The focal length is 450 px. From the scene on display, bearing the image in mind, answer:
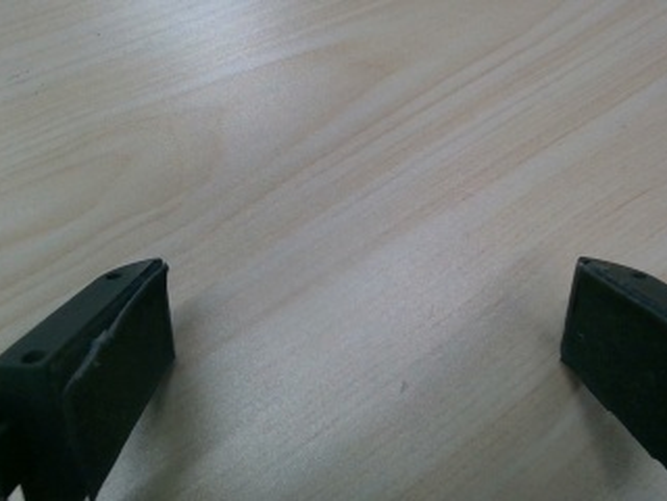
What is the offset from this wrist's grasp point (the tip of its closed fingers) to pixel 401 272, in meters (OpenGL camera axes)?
(0.010, 0.002, -0.002)

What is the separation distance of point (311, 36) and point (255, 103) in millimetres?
34

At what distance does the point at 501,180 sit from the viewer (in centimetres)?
12.8

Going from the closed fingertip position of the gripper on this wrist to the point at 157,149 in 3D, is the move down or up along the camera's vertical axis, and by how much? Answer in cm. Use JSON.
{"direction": "up", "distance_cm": 3.7}

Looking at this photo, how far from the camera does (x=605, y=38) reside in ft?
0.505

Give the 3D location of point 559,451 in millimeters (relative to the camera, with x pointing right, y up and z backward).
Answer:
(49, -44, -99)

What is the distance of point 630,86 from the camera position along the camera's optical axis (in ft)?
0.475

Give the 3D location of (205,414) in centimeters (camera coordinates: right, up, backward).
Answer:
(-2.9, -3.6, -10.0)

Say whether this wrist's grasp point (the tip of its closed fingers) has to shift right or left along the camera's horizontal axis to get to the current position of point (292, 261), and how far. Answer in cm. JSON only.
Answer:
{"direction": "left", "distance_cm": 1.7}

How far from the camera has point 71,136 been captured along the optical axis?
131 mm

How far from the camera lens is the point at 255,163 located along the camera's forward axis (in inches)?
5.04

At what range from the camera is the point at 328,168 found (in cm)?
12.8

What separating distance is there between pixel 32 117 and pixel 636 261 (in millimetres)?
176

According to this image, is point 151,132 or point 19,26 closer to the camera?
point 151,132

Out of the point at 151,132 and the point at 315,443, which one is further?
the point at 151,132

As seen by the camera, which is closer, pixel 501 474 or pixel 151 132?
pixel 501 474

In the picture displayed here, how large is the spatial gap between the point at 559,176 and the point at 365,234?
5.9cm

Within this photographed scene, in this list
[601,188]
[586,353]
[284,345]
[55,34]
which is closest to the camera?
[586,353]

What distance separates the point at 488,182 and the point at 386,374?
62 mm

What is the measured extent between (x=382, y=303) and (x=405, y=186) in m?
0.035

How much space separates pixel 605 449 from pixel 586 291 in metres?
0.041

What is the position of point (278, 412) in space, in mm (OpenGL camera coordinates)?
(-12, -36, -100)

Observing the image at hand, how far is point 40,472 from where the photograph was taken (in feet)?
0.194

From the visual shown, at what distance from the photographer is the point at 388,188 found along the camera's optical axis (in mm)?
126

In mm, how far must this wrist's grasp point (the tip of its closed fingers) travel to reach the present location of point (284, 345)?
25

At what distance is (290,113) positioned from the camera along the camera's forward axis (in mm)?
136

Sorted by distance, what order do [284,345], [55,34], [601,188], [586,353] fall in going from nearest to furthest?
[586,353], [284,345], [601,188], [55,34]
